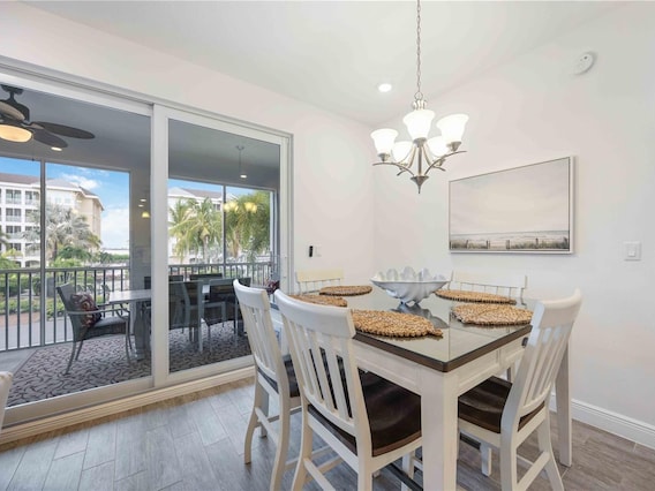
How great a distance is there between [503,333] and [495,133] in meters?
1.96

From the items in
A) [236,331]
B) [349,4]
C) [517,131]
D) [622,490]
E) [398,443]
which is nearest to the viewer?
[398,443]

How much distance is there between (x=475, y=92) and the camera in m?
2.56

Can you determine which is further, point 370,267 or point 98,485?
point 370,267

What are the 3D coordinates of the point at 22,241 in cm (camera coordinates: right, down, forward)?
(-217, -3, 210)

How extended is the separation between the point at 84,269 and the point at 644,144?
155 inches

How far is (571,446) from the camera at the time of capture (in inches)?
63.1

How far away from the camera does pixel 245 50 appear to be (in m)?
2.24

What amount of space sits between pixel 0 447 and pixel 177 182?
195cm

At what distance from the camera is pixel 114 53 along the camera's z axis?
2.08 meters

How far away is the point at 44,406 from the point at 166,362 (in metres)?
0.70

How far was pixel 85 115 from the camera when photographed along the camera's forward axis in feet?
7.16

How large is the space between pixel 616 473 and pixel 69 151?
4.01m

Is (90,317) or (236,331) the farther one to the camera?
(236,331)

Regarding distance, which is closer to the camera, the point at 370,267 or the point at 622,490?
the point at 622,490

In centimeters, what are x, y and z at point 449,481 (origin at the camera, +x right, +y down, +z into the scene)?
(37, 72, 88)

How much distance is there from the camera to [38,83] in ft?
6.28

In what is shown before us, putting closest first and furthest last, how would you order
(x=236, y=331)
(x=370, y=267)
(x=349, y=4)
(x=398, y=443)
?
(x=398, y=443) < (x=349, y=4) < (x=236, y=331) < (x=370, y=267)

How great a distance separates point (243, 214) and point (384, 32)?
187cm

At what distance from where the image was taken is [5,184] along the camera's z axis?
2032 millimetres

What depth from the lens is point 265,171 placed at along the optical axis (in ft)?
9.55

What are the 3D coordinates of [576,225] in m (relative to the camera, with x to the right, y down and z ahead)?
(1.73, -0.14, 2.00)

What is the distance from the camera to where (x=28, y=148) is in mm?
2109
